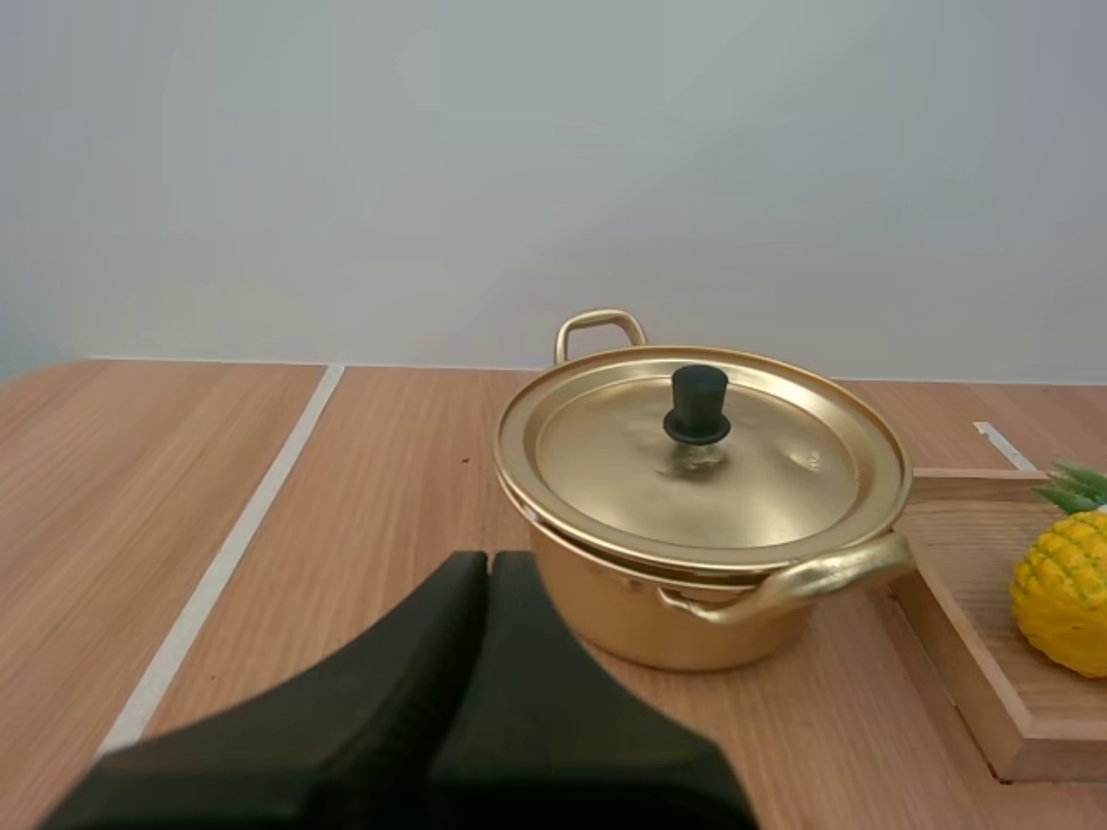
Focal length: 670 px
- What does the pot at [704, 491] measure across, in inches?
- approx. 6.2 inches
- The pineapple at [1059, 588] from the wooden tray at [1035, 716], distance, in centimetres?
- approx. 5.0 centimetres
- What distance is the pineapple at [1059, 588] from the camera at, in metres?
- approx. 0.253 metres
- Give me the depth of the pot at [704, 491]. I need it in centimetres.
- approx. 25.7 centimetres
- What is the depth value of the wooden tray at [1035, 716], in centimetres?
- approx. 25.3 centimetres
